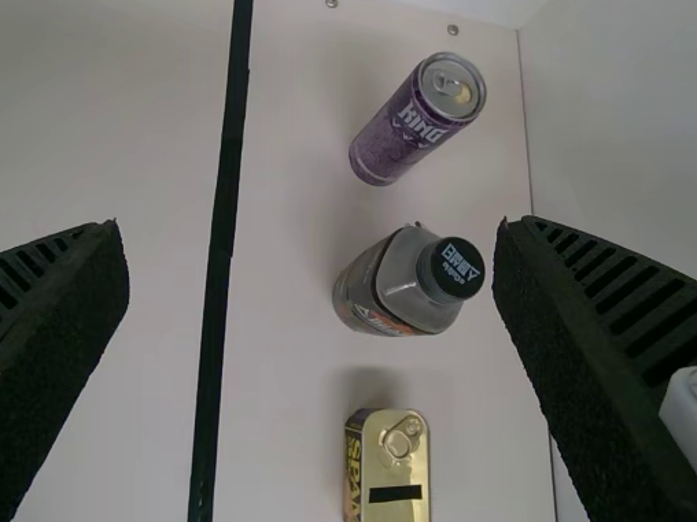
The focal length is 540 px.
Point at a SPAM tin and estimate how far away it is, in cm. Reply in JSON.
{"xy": [390, 474], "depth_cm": 39.6}
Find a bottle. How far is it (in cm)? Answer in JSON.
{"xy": [390, 284], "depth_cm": 35.6}
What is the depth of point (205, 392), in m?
0.414
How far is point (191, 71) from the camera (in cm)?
48.5
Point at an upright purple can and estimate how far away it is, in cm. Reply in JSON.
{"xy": [404, 132], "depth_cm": 41.1}
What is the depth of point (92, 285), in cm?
9.6
